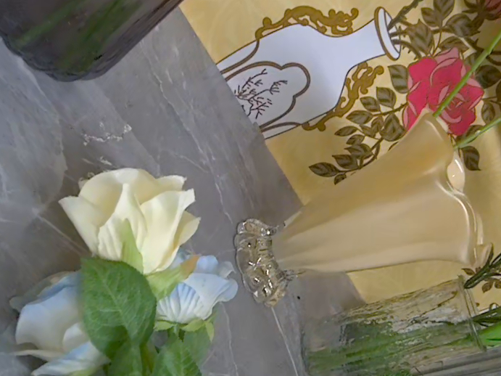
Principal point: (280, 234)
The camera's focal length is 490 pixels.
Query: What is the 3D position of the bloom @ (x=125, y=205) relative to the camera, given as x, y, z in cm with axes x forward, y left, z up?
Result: (27.2, 9.0, 1.1)
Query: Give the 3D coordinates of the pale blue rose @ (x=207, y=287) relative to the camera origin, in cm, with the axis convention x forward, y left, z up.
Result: (33.5, 5.4, -3.8)
